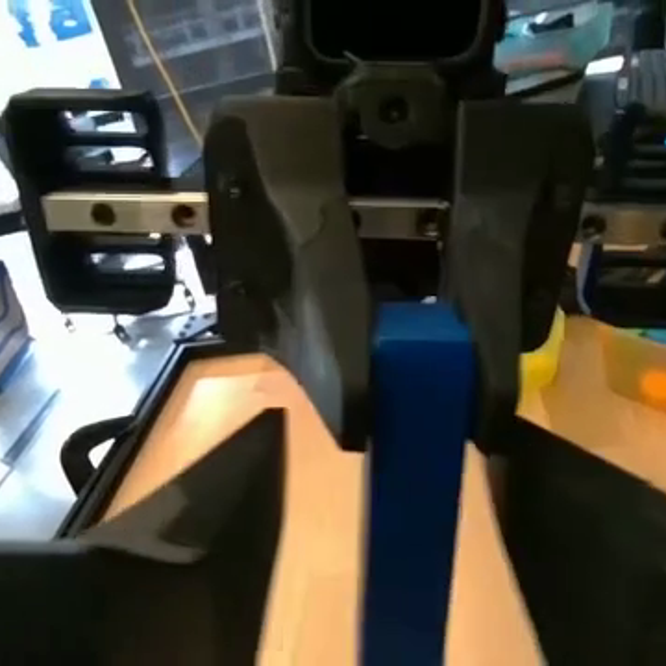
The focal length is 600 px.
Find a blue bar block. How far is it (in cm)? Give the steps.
Pixel: (420, 352)
Endpoints: (369, 483), (460, 487)
Span in the image = √((460 − 369)² + (487 − 483)²) = 91 px
Actual span ≈ 1.4 cm
Depth = focal length × actual span ÷ span in the image = 600 × 1.4 ÷ 91 = 9.2 cm
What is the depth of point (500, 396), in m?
0.085
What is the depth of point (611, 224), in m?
0.151
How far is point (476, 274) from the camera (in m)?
0.097
